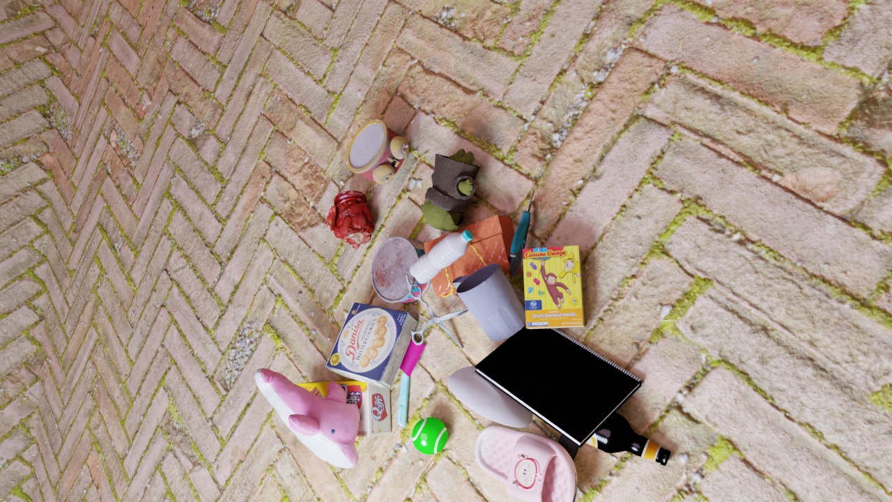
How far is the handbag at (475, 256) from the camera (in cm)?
115.0
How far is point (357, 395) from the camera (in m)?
1.284
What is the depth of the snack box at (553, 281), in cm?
102.4
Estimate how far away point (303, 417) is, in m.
1.171
